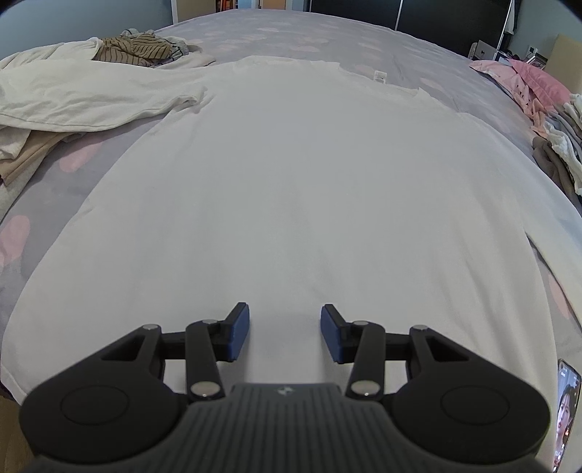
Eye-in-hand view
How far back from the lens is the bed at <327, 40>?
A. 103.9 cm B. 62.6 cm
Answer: B
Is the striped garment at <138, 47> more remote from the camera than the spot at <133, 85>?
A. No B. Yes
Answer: B
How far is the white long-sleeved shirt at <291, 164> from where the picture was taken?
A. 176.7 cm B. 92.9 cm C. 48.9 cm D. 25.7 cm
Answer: D
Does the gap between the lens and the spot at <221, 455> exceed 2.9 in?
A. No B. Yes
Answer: A
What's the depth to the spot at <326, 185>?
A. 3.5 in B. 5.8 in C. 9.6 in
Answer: C
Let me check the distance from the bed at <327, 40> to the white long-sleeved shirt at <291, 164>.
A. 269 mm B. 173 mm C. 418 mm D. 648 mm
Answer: D
